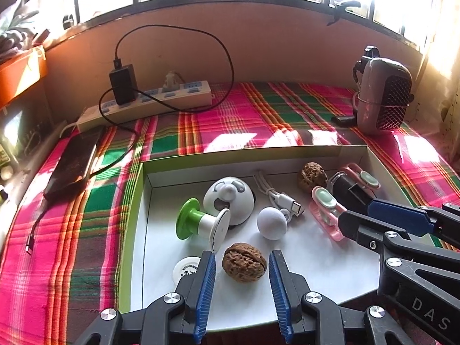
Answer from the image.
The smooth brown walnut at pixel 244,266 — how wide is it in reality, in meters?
About 0.029 meters.

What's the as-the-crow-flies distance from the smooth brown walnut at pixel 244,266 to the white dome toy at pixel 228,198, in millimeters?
About 59 millimeters.

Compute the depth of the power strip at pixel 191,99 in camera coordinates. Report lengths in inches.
About 12.5 inches.

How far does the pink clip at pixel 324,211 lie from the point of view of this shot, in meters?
About 0.168 meters.

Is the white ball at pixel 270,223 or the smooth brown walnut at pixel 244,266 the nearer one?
The smooth brown walnut.

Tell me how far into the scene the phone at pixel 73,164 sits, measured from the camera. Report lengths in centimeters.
About 22.0 centimeters.

